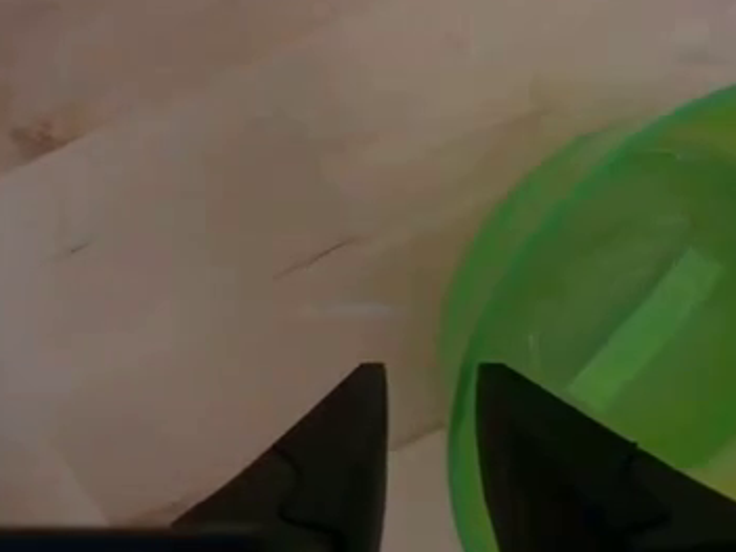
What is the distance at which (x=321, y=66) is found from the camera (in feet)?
0.456

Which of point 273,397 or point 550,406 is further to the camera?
point 273,397

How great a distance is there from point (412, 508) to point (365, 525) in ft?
0.351

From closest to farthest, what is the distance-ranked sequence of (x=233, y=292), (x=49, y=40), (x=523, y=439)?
(x=523, y=439) < (x=49, y=40) < (x=233, y=292)

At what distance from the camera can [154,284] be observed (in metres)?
0.147

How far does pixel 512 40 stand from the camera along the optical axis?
5.65 inches

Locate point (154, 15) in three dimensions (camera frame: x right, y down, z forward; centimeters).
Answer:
(-4.1, -5.0, 13.1)

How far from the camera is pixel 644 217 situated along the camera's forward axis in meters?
0.151

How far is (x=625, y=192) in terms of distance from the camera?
149 millimetres

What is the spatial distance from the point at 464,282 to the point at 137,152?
7.7 centimetres

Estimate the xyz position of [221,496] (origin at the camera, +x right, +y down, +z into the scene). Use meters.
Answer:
(-0.014, 0.021, 0.064)

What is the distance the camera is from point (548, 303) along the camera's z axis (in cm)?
15.4

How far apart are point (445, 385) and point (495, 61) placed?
7.6 cm

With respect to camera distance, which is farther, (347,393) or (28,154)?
(28,154)

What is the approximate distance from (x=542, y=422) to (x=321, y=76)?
3.46 inches

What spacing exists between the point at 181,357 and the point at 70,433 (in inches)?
1.22

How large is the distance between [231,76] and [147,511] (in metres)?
0.104

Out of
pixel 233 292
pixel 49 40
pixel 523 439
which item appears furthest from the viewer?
pixel 233 292

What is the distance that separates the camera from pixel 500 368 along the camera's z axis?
101mm

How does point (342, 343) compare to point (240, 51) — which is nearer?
point (240, 51)

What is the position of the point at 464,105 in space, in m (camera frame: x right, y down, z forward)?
(0.021, -0.037, 0.146)

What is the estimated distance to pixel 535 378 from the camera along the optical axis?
0.519ft

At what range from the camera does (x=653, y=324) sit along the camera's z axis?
0.159 metres
